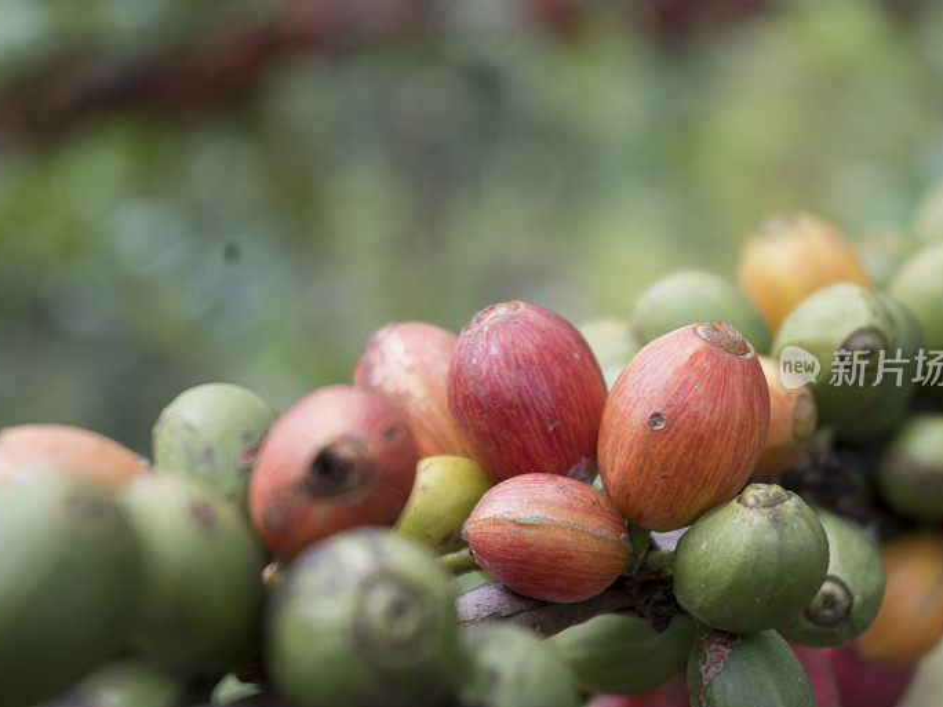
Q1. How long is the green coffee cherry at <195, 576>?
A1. 1.3 centimetres.

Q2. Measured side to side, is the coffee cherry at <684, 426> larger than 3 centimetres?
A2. No.

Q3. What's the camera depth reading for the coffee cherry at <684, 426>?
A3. 11.6 centimetres.

